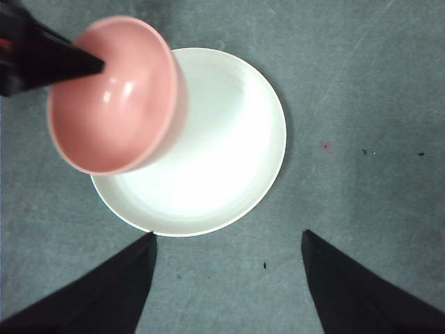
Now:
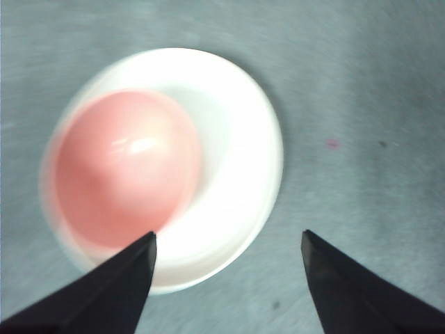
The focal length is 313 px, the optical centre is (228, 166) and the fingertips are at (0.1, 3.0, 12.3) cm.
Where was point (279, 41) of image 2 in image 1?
[293, 60]
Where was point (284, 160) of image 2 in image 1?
[285, 152]
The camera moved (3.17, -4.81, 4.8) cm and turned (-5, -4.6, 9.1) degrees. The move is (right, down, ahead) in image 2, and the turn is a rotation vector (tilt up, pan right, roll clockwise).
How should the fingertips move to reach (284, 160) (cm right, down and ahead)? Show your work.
Same point in image 1: (285, 152)
Lens distortion: small
Without the rotation = (285, 152) rotated by (5, 4.6, -9.1) degrees = (307, 113)
Shift in y = 113 - 160 = -47 px
Pixels from centre = 113 - 166 = -53 px
Depth = (focal length × move down - pixels from centre × move ahead) / shift = (313 × (-4.81) - (-53) × 4.8) / (-47) = (-1505.53 - (-254.4)) / (-47) = -1251.13 / (-47) = 26.6 cm
Right of the camera = (x - centre x) × depth / focal length = (284 - 228) × 26.6 / 313 = 4.8 cm
Down from the camera = (y - centre y) × depth / focal length = (160 - 166) × 26.6 / 313 = -0.5 cm
From the fingertips = (right, down, depth) - fingertips = (4.8, -0.5, 26.6) - (0.1, 3.0, 12.3) = (4.7, -3.5, 14.3) cm
If I closed now, would that point be between the fingertips? no
